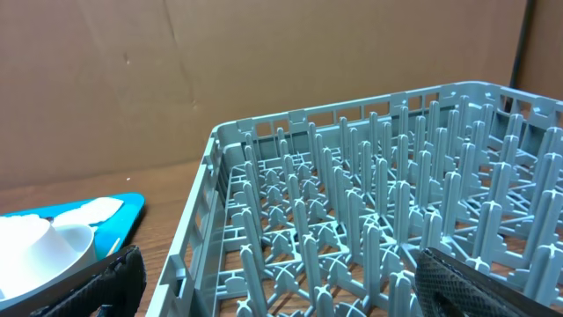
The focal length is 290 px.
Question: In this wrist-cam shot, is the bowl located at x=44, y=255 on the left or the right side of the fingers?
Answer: left

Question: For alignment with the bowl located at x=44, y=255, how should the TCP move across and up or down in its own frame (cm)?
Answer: 25.7 centimeters left, then 15.4 centimeters down

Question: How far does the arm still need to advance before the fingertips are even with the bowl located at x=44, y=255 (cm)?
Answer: about 16.2 centimeters

